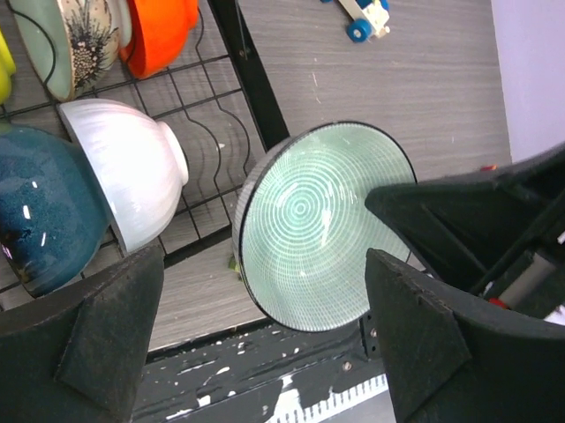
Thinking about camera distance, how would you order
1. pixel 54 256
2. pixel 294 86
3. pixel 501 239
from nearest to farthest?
pixel 501 239 < pixel 54 256 < pixel 294 86

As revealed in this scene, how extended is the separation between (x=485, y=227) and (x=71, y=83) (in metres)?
0.275

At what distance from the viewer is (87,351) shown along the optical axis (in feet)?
0.289

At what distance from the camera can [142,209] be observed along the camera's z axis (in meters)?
0.254

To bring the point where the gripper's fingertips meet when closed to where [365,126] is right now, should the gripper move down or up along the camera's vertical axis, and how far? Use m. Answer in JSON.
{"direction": "up", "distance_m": 0.061}

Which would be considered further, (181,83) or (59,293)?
(181,83)

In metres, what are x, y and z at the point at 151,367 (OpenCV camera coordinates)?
(-0.125, 0.150, 0.358)

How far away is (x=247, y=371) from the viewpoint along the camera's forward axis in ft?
1.326

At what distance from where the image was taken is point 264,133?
0.395 metres

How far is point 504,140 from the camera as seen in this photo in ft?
2.118

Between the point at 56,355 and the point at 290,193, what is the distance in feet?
0.516

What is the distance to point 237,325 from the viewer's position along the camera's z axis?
40.2 centimetres

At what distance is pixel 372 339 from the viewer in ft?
1.576

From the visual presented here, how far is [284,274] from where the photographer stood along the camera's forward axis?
0.214 m

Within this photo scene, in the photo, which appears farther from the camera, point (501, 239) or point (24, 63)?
point (24, 63)

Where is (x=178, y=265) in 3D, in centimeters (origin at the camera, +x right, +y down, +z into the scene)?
(-10.4, 5.4, 37.6)

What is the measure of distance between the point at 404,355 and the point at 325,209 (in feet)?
0.420

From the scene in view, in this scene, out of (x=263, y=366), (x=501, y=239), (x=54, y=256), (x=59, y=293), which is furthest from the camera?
(x=263, y=366)

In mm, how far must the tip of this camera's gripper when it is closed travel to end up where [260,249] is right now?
50

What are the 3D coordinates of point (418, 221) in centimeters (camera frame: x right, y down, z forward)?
(7.4, 0.6, 21.1)

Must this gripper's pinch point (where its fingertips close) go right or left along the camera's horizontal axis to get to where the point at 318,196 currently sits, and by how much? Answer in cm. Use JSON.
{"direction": "right", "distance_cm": 2.9}

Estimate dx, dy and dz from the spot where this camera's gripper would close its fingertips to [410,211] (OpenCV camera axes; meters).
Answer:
(0.078, -0.019, 0.064)

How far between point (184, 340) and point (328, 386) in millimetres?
187

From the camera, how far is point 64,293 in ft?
0.311

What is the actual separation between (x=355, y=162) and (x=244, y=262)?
0.085 metres

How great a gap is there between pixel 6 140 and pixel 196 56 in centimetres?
22.7

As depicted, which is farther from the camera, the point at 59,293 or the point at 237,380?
the point at 237,380
